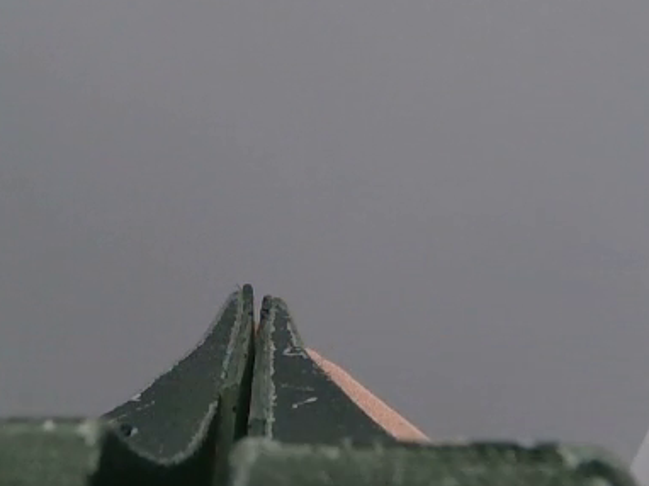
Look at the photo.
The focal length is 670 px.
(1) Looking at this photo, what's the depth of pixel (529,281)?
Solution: It's roughly 29.5 inches from the lens.
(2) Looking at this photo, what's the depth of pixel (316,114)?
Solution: It's roughly 22.8 inches from the lens.
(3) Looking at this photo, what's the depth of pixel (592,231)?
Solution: It's roughly 30.0 inches from the lens.
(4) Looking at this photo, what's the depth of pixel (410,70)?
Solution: It's roughly 23.6 inches from the lens.
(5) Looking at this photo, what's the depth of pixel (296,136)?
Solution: It's roughly 22.8 inches from the lens.
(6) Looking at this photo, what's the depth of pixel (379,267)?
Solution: It's roughly 26.0 inches from the lens.
